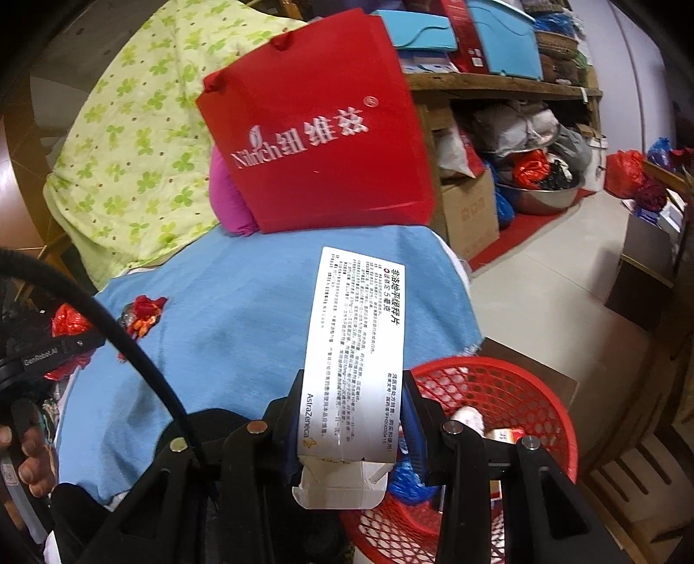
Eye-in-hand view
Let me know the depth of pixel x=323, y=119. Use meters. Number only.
0.280
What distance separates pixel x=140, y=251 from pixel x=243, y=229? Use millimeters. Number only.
660
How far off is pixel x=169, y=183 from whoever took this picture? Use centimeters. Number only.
87.6
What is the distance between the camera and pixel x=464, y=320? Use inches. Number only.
13.0
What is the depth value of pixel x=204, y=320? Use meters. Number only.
0.371
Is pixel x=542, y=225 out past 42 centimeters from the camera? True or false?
true
